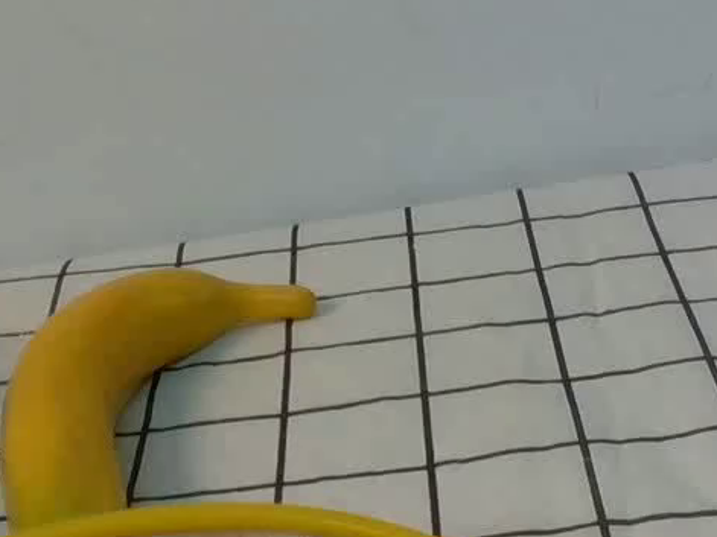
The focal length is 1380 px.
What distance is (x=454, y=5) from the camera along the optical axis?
556 millimetres

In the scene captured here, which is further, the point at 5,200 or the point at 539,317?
the point at 5,200

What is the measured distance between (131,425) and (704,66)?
27.8 cm

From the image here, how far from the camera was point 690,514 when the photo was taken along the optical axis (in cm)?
38.2

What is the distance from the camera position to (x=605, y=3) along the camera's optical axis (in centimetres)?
55.8

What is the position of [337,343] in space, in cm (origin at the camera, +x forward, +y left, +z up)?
(49.5, 0.8, -2.7)

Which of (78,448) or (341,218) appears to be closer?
(78,448)

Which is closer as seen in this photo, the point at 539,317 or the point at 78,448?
the point at 78,448

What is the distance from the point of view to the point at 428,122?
57.9cm

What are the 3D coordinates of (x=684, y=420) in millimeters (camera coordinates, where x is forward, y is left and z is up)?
(421, -101, -47)

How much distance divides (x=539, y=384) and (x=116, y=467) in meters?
0.140

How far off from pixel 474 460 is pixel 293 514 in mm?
123

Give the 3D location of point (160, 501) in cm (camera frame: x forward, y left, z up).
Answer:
(42.7, 6.2, -7.3)

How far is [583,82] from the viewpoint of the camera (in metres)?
0.573

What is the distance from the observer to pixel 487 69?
569 millimetres

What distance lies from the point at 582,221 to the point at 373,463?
0.560 feet

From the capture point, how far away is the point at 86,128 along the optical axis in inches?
22.68

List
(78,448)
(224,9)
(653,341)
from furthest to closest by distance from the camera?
(224,9) → (653,341) → (78,448)

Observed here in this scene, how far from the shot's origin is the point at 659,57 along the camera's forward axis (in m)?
0.569

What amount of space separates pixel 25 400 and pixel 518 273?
0.192m

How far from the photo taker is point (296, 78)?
56.8 cm

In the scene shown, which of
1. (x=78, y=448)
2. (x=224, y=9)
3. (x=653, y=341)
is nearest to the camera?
(x=78, y=448)

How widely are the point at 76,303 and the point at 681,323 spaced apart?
209 mm
